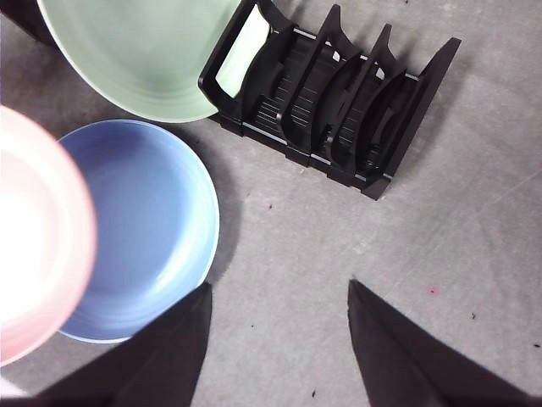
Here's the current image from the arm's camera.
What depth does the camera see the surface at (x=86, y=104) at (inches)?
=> roughly 15.5 inches
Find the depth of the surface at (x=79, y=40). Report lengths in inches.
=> roughly 10.5 inches
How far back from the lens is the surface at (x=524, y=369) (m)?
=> roughly 0.310 metres
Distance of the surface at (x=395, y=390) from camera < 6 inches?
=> yep
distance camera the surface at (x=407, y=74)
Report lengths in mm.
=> roughly 339 millimetres
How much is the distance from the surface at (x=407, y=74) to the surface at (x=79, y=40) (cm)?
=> roughly 26.3 centimetres
